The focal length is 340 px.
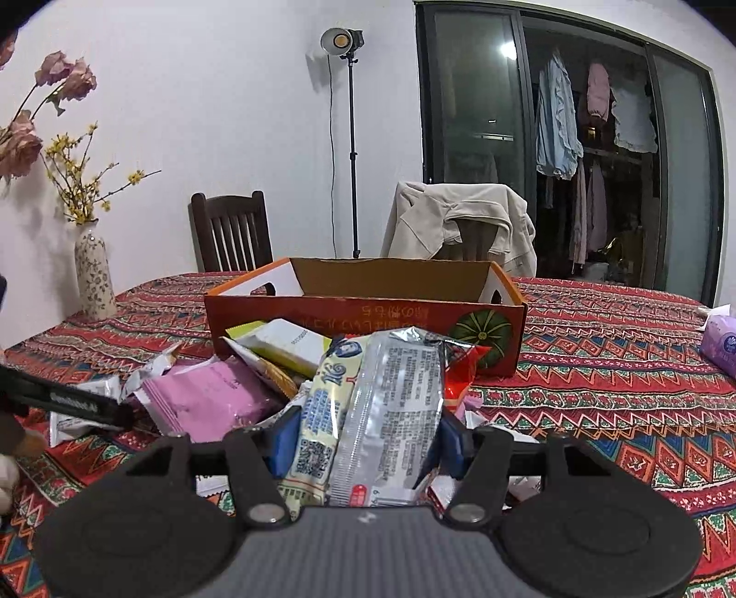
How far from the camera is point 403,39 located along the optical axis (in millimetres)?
1489

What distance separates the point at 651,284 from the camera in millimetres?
2599

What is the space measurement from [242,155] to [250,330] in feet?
3.580

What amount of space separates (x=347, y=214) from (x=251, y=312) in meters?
1.641

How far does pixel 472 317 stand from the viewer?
0.285 m

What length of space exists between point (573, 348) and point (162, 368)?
0.436 metres

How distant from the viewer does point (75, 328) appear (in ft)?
1.489

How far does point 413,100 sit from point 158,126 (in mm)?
1502

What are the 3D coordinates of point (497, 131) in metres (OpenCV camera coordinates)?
(0.784, -1.232, 1.730)

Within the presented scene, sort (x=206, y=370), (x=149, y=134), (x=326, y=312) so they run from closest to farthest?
1. (x=206, y=370)
2. (x=326, y=312)
3. (x=149, y=134)

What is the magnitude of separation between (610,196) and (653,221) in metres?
0.569

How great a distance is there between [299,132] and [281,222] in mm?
503

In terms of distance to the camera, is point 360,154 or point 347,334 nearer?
point 347,334

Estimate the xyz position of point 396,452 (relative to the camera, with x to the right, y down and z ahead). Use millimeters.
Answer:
(9, 41, 113)

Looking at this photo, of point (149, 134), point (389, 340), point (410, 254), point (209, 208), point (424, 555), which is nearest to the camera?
point (424, 555)

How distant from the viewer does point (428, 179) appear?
1865 millimetres

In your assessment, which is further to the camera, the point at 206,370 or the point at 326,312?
the point at 326,312

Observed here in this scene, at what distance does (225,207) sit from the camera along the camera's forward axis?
1.012 meters

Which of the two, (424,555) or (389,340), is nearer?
(424,555)

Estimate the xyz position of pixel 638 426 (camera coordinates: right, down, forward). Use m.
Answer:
(0.219, 0.077, 0.206)

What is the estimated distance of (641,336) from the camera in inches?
14.49

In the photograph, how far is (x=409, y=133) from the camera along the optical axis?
1.723 meters

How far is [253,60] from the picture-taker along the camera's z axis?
1.017 meters
